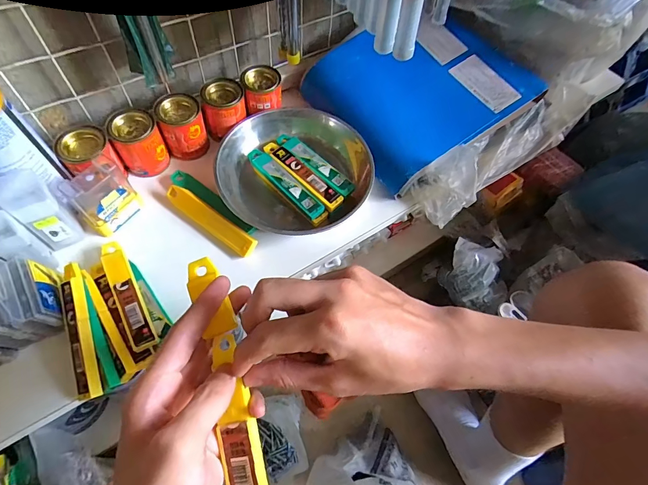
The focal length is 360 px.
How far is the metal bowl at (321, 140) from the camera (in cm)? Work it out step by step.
Opposite edges: (214, 173), (375, 173)
Actual size: about 21.2 cm
Size in pixels = 375 - 214 = 161 px
Distance = focal length * actual size / size in pixels = 360 * 21.2 / 161 = 47.4 cm
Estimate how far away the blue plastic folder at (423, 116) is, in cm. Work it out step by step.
Opposite edges: (376, 177), (530, 71)
Actual size: about 27.5 cm
Size in pixels = sqrt((530 - 376)^2 + (177 - 71)^2) = 187 px
Distance = focal length * actual size / size in pixels = 360 * 27.5 / 187 = 52.9 cm
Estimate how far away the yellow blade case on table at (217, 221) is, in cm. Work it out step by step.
Opposite edges: (167, 189), (252, 252)
Actual size: about 12.9 cm
Size in pixels = sqrt((252 - 167)^2 + (252 - 189)^2) = 106 px
Distance = focal length * actual size / size in pixels = 360 * 12.9 / 106 = 43.8 cm
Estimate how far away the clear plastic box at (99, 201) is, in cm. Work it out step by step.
Opposite edges: (64, 179), (112, 235)
Actual size: about 8.5 cm
Size in pixels = sqrt((112 - 64)^2 + (235 - 179)^2) = 74 px
Distance = focal length * actual size / size in pixels = 360 * 8.5 / 74 = 41.4 cm
